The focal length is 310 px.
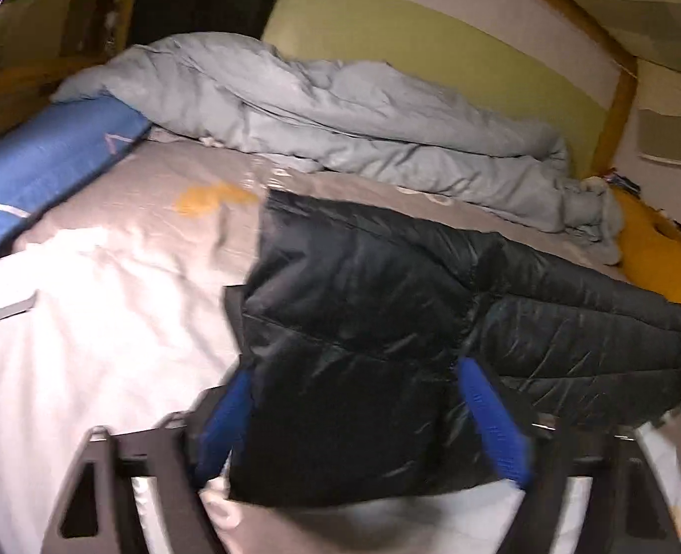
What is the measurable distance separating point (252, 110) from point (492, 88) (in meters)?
0.835

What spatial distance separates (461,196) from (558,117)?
0.792 m

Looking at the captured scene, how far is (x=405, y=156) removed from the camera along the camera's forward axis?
2.048 ft

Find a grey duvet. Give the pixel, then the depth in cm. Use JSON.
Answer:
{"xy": [362, 114], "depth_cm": 56.6}

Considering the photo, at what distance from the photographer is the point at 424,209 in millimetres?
579

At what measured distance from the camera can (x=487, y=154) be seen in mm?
665

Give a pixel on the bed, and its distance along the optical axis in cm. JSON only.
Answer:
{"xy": [113, 288], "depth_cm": 23.0}

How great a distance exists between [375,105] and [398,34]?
461 mm

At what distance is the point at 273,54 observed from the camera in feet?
1.752

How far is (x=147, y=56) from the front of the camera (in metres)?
0.484

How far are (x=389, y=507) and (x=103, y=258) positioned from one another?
340mm

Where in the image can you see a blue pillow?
(39, 174)

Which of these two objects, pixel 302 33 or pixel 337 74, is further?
pixel 302 33

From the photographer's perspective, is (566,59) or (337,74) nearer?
(337,74)

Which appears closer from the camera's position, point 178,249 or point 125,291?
point 125,291

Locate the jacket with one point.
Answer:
(362, 318)

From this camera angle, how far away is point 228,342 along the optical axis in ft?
0.741

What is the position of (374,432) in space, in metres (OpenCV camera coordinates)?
(0.016, 0.076, 0.136)

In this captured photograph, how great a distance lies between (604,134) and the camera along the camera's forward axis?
2.922 ft

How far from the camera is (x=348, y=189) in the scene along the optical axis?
57.4 centimetres

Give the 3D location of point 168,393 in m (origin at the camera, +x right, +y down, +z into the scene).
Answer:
(-0.118, 0.079, 0.175)
